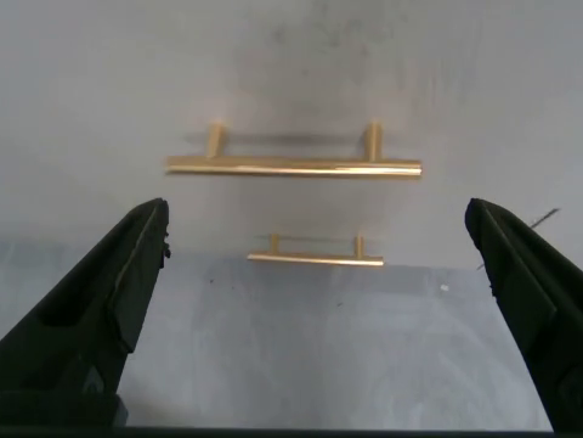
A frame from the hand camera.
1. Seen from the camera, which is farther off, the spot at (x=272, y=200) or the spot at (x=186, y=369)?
The spot at (x=186, y=369)
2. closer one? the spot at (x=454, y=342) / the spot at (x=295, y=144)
The spot at (x=295, y=144)
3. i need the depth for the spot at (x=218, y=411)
24.3 inches
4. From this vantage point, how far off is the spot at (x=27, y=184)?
15.2 inches
